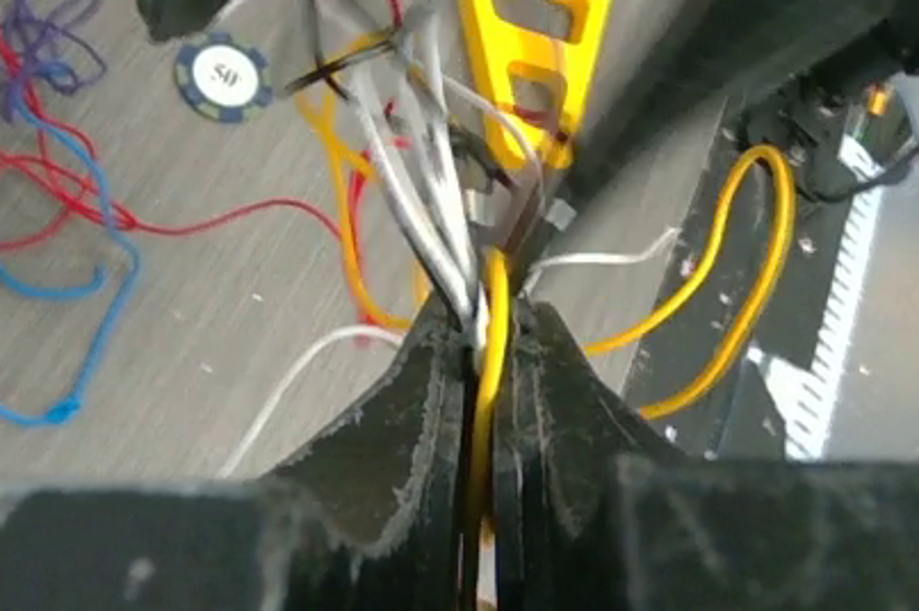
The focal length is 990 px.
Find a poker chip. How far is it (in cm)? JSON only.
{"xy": [220, 71], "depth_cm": 41.2}
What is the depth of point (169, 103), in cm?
39.9
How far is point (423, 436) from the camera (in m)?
0.090
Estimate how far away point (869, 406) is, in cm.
56.4
